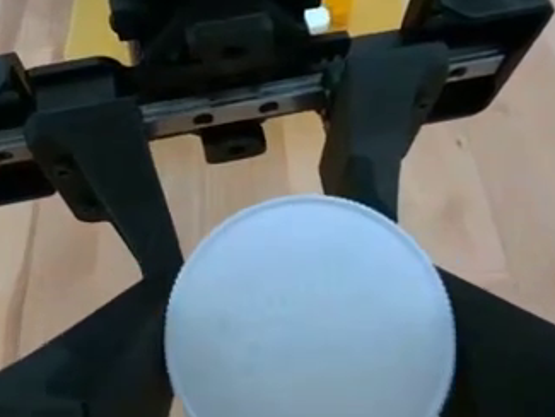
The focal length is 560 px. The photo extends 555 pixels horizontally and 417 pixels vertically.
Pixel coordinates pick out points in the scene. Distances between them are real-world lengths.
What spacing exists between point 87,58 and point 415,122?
0.093 meters

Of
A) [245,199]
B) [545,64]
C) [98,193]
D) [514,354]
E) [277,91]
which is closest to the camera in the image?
[514,354]

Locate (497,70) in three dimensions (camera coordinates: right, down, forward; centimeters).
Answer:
(6.8, -4.3, 17.5)

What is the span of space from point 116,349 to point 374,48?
11.7cm

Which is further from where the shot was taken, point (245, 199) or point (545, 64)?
point (545, 64)

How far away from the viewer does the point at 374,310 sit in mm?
85

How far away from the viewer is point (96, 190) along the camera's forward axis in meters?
0.135

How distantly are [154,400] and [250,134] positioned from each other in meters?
0.110

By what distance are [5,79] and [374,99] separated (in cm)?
9.4

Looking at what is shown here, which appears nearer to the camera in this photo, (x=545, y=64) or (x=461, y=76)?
(x=461, y=76)

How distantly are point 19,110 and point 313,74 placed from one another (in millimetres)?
83

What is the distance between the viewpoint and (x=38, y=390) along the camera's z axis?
5.9cm

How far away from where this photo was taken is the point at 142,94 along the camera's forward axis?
0.506 feet

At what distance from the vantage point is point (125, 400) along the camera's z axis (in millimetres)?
71

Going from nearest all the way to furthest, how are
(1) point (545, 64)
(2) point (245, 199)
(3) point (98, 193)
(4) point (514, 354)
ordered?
(4) point (514, 354)
(3) point (98, 193)
(2) point (245, 199)
(1) point (545, 64)

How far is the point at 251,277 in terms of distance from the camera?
86mm

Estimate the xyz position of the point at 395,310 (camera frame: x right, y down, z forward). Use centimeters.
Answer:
(1.8, 1.5, 8.6)

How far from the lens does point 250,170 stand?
41.8 centimetres

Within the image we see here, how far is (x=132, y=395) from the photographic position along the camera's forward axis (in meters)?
0.073

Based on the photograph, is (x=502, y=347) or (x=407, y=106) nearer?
(x=502, y=347)

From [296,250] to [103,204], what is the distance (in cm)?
6.8

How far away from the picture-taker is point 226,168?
0.418 m

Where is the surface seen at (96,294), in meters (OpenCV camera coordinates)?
(-0.123, 0.058, 0.367)
